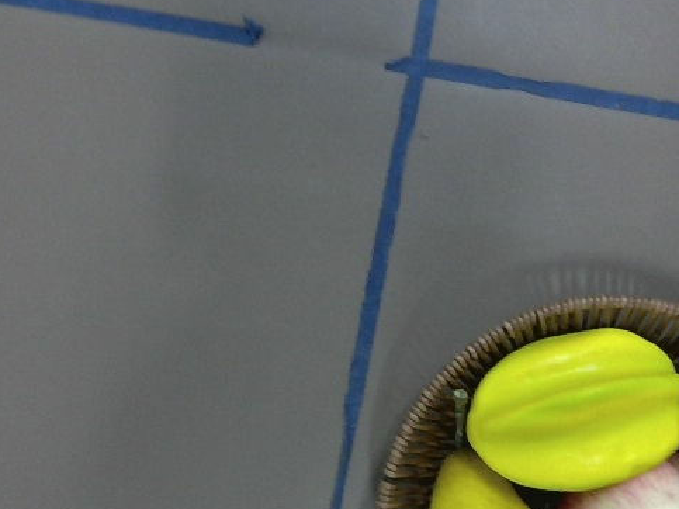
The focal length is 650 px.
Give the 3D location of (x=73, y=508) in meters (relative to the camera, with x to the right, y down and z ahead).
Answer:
(-0.145, 0.139, 0.360)

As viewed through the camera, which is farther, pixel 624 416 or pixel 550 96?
pixel 550 96

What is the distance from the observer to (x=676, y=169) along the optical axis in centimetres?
34.8

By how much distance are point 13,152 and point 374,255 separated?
205mm

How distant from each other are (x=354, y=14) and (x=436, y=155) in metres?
0.09

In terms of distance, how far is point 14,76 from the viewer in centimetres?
37.0

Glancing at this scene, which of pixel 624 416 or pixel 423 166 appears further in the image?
pixel 423 166

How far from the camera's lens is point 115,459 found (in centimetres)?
35.9

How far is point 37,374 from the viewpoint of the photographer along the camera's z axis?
36.3cm

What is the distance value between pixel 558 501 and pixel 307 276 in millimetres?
171

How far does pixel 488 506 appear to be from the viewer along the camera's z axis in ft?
0.94

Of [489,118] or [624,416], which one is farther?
[489,118]

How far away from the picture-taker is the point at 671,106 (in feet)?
1.15

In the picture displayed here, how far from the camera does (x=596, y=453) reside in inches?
10.82

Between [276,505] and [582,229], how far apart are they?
0.23 meters

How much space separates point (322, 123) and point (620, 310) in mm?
183

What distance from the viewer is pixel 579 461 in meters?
0.28

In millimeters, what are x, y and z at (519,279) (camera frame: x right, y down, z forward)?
(98, 13, 351)

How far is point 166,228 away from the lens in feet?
1.19

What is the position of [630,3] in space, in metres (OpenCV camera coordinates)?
(0.160, -0.138, 0.354)

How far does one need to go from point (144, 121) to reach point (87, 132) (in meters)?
0.03
